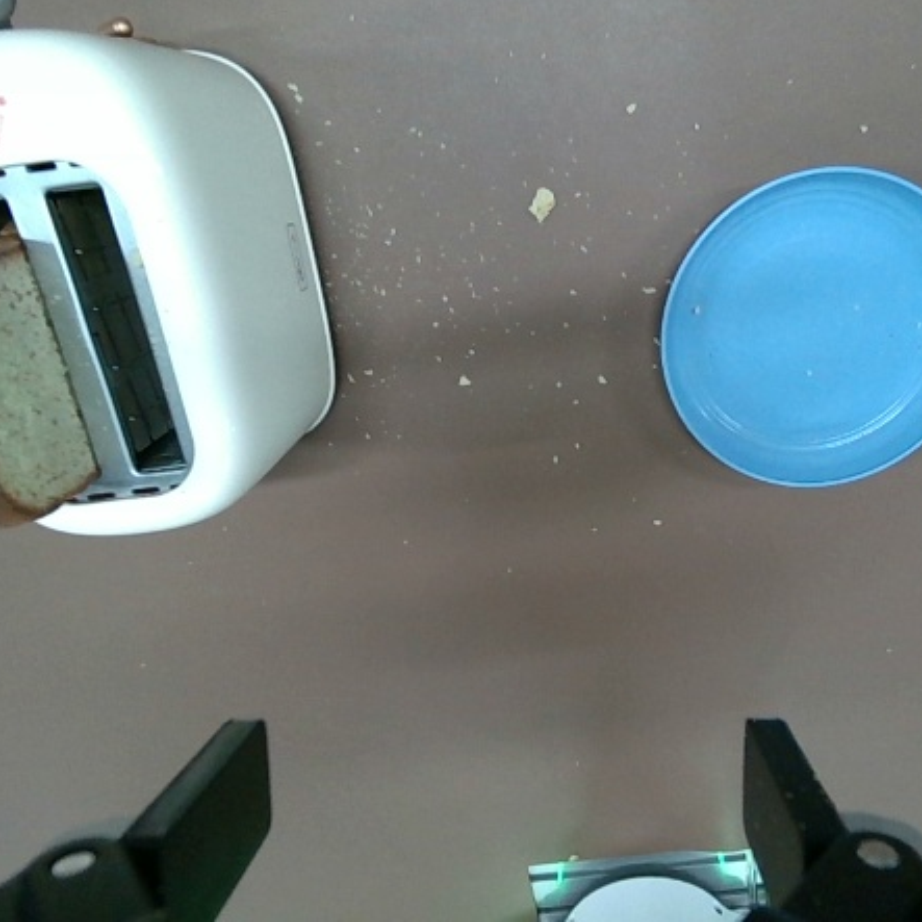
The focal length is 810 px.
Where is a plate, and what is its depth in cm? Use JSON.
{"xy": [825, 329], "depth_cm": 50.6}
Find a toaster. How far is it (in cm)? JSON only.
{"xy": [134, 161], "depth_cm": 32.7}
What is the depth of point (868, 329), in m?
0.506
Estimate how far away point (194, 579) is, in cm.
57.5
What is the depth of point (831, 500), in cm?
55.2
